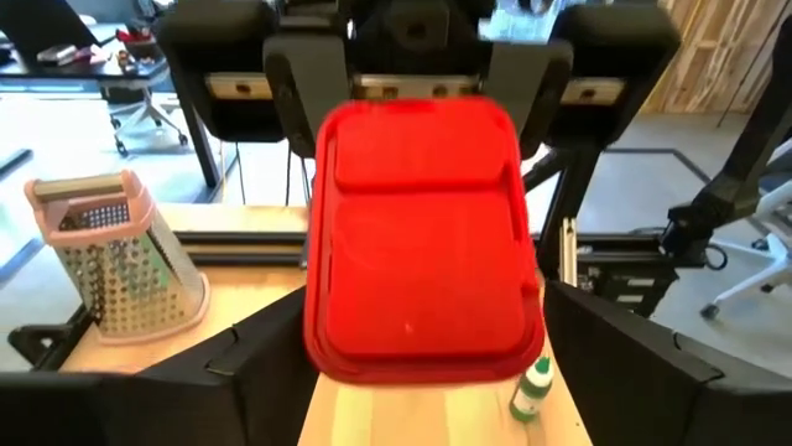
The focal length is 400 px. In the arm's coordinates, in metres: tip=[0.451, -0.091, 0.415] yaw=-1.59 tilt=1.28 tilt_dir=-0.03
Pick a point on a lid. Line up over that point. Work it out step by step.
Lid: pixel (425, 315)
Going straight down, the gripper lands at: (436, 297)
Error right in the image ≈ -0.007 m
Error up in the image ≈ -0.025 m
Image right, in the arm's axes = (cos(yaw), sin(yaw)) = (cos(-1.59), sin(-1.59)) = (-0.019, -1.000)
Image up, in the arm's axes = (-sin(yaw), cos(yaw)) = (1.000, -0.019)
Move = error right × image right + error up × image up = -0.007 × (-0.019, -1.000) + (-0.025) × (1.000, -0.019) = (-0.025, 0.007) m
Target = tip + move = (0.451, -0.091) + (-0.025, 0.007) = (0.426, -0.084) m
Length of the move = √((-0.025)² + 0.007²) = 0.026 m
Lined up to begin with (within 0.02 m)? 0.026 ≥ 0.02, so no
